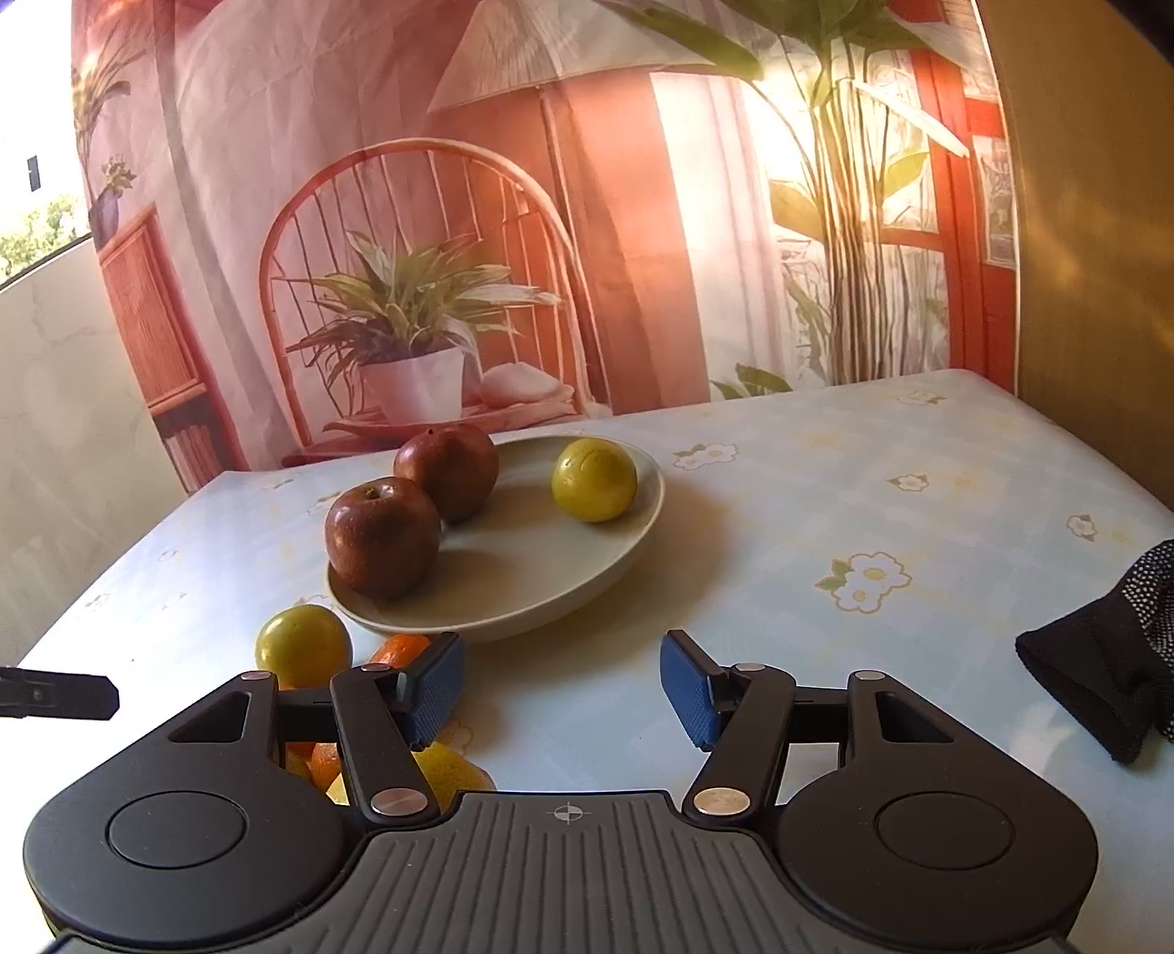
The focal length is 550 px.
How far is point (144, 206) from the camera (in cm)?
53.2
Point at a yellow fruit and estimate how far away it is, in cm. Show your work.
Location: (594, 478)
Endpoints: (553, 468), (637, 493)
Apparent size = √((637 - 553)² + (493 - 468)²) = 88 px
Real size ≈ 4.8 cm
Distance from the camera = focal length × real size / apparent size = 550 × 4.8 / 88 = 30.0 cm
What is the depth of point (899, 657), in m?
0.184
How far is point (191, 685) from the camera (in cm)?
26.6
